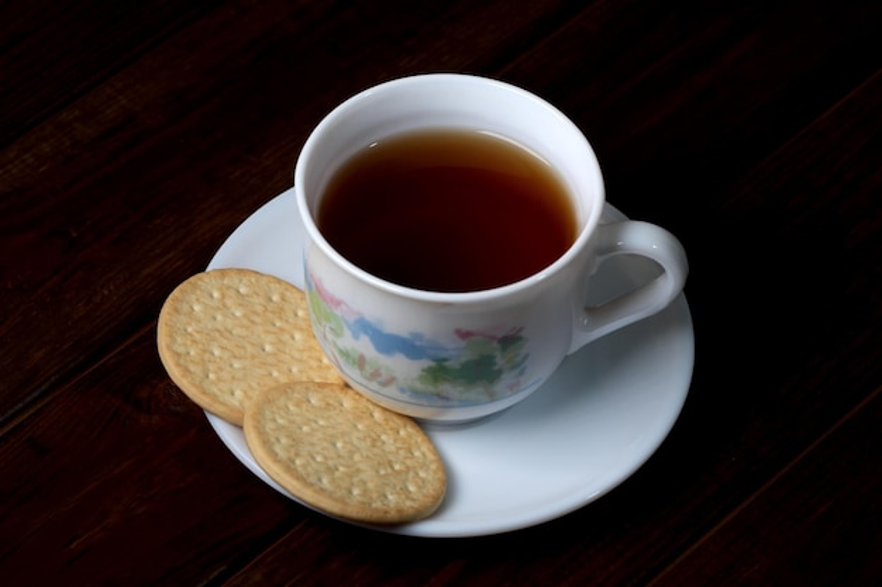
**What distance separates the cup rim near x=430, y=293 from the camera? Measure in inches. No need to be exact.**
around 19 in

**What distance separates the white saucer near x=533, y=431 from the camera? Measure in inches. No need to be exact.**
around 21 in

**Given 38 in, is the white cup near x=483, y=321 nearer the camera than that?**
yes

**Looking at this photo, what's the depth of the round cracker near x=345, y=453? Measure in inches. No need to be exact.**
around 21 in

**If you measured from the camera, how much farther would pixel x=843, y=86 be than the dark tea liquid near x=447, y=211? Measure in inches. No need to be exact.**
around 4 in

